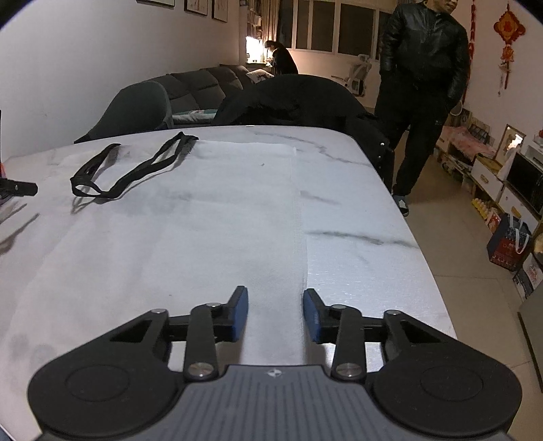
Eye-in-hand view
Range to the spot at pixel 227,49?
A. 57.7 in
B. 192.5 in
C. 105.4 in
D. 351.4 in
C.
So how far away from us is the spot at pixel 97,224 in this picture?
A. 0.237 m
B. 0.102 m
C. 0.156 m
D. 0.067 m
A.
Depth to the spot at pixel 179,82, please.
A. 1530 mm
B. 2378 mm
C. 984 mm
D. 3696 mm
A.
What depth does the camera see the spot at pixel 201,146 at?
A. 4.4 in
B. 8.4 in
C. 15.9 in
C.
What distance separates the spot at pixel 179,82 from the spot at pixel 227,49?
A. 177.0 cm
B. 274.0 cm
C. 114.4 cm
A.
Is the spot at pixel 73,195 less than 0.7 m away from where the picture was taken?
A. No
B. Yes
B.
